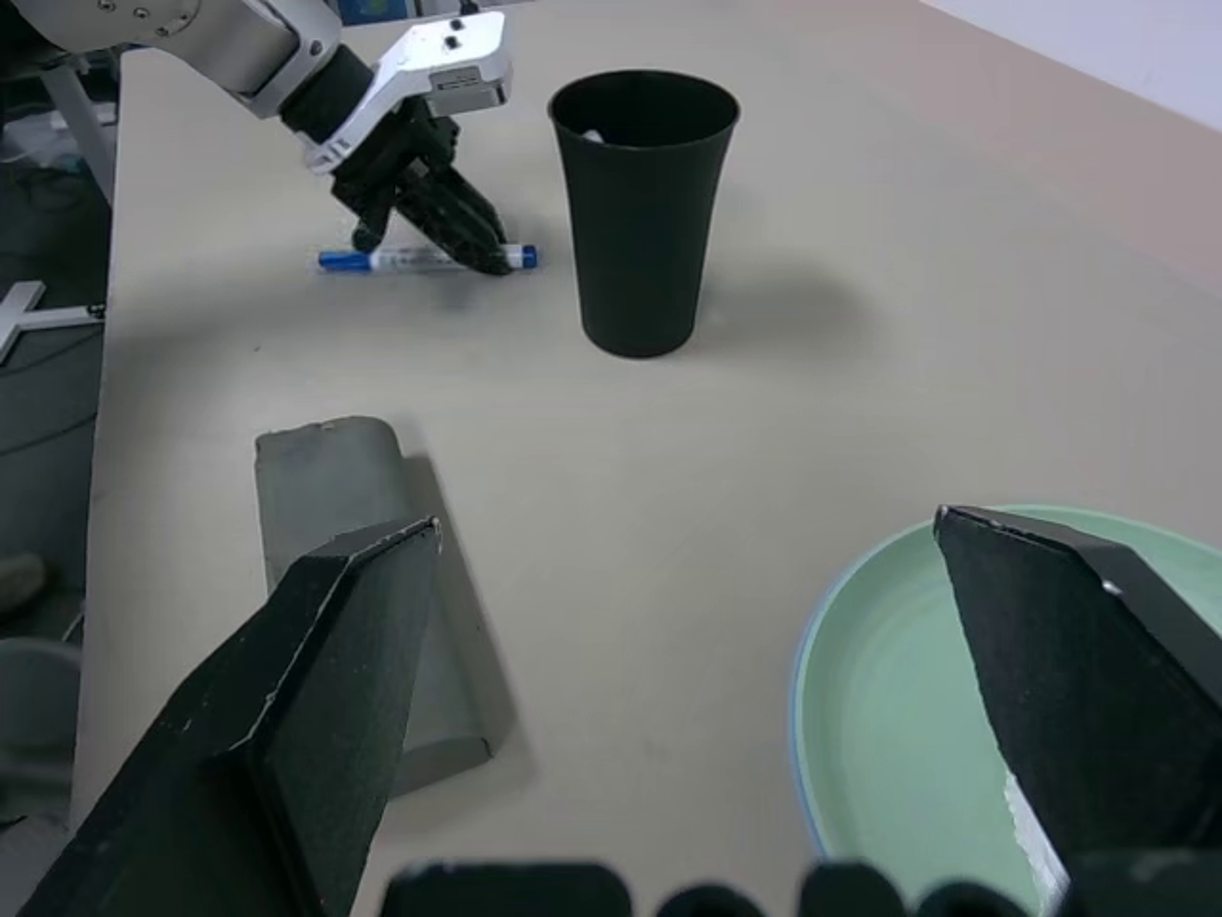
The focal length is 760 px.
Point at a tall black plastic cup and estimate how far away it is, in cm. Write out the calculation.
Pixel: (634, 304)
Endpoints: (644, 71), (644, 356)
Apparent size = 356 − 71 = 285 px
Real size ≈ 13.6 cm
Distance from the camera = focal length × real size / apparent size = 760 × 13.6 / 285 = 36.3 cm
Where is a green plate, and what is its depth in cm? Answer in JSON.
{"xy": [898, 763], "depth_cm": 23.3}
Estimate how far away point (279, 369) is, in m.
0.391
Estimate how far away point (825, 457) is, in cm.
34.1
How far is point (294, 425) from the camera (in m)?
0.365
